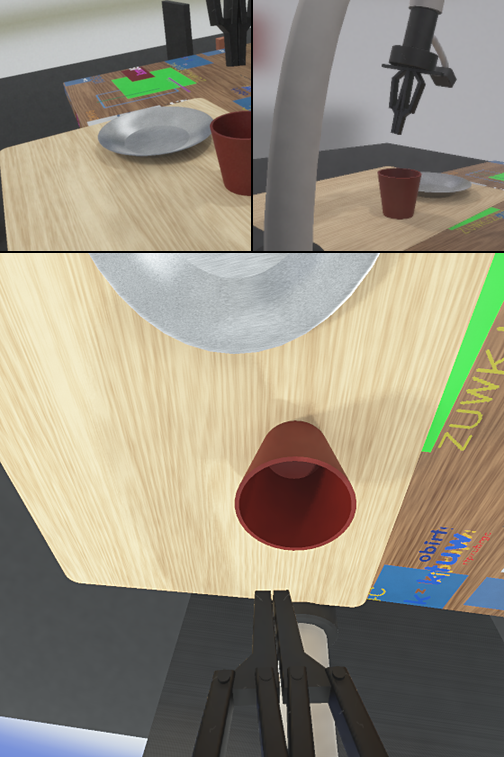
How far into the scene is the spot at 222,538, counting from the camera (cm)? No need to be exact. 34 centimeters
How far away from the viewer does the spot at 441,586 sit (cm)? No need to be exact. 35 centimeters
When you look at this photo, can you tell me which of the two, the spot at 477,475 or the spot at 187,254, is positioned farther away from the camera that took it? the spot at 477,475
What is the depth value of the cup at 295,491 (cm)? No need to be exact. 27 centimeters
